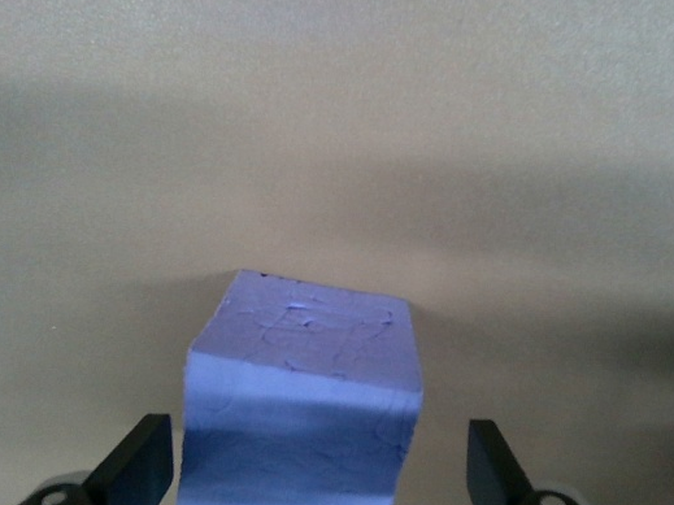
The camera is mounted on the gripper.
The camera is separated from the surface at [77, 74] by 16 cm.
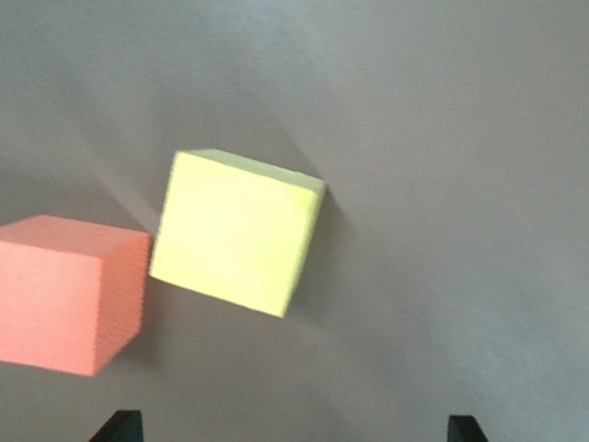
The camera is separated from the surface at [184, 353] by 31 cm.
